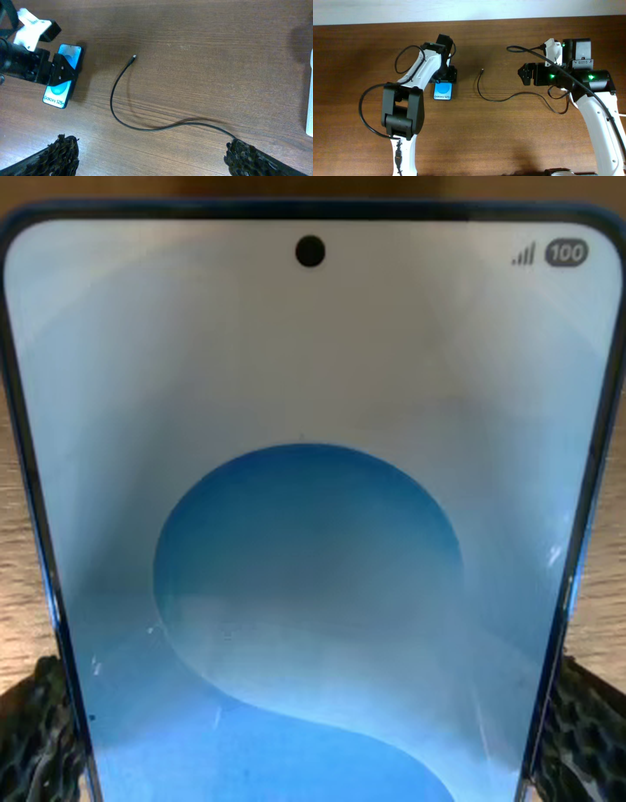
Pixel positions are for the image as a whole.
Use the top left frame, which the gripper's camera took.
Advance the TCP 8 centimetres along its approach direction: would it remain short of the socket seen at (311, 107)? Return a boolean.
True

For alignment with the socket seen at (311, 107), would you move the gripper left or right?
Right.

